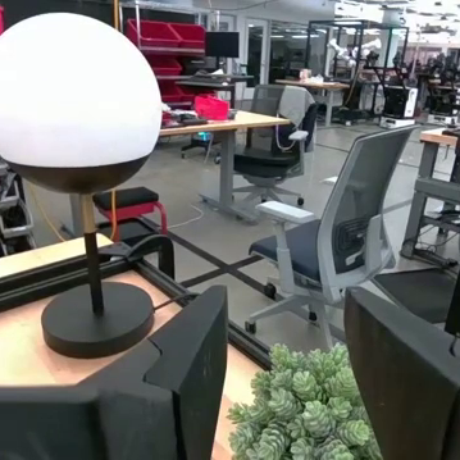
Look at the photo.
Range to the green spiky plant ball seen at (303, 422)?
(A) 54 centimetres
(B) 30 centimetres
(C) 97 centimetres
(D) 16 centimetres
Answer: B
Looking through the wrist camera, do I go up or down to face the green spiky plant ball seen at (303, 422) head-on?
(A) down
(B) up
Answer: A
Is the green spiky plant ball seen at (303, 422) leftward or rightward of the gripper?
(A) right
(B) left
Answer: A
